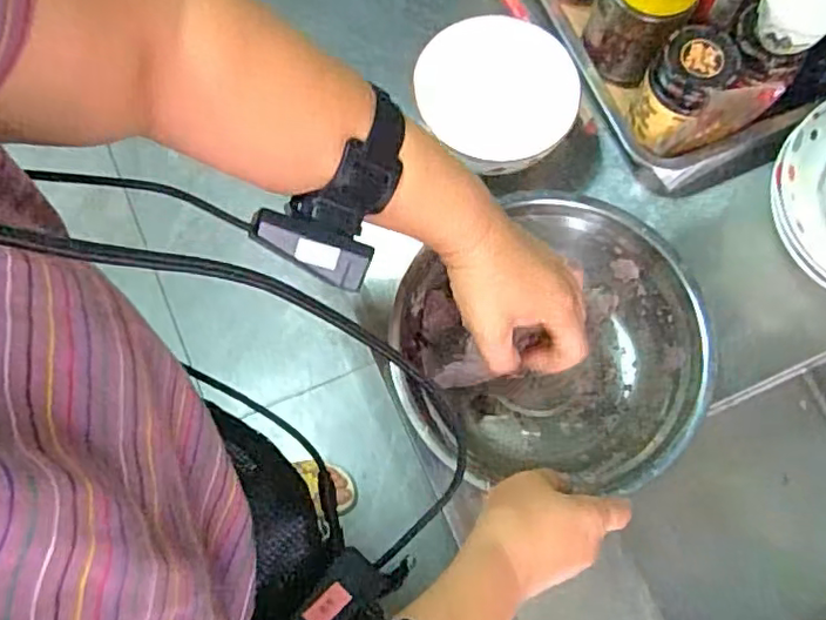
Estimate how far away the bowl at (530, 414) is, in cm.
52.9
